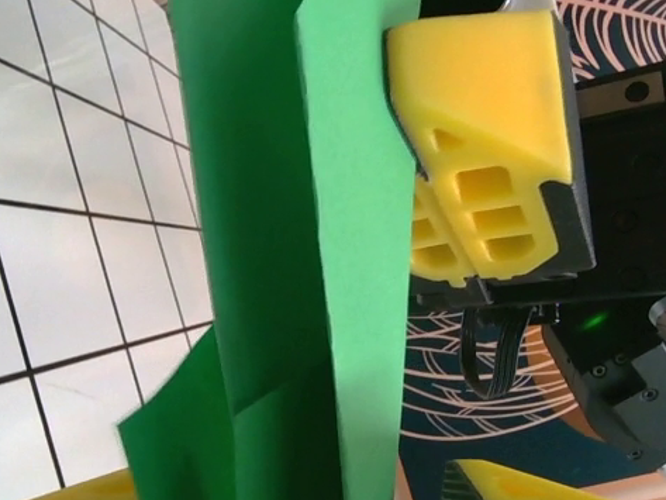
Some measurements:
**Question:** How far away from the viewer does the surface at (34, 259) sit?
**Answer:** Approximately 0.328 metres.

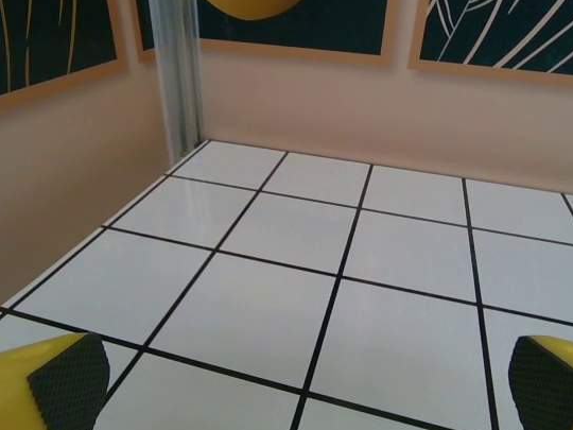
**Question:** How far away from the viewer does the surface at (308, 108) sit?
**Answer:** Approximately 0.498 metres.

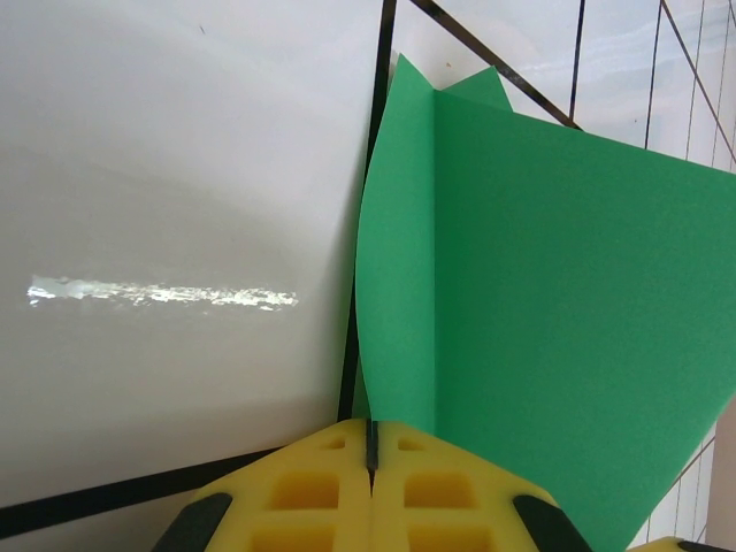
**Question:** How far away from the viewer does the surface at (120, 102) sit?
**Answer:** Approximately 0.061 metres.

